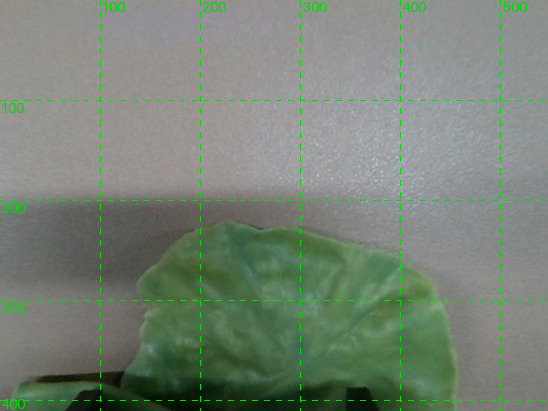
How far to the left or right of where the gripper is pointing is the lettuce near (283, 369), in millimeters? right by 19
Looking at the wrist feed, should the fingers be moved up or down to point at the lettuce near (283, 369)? up
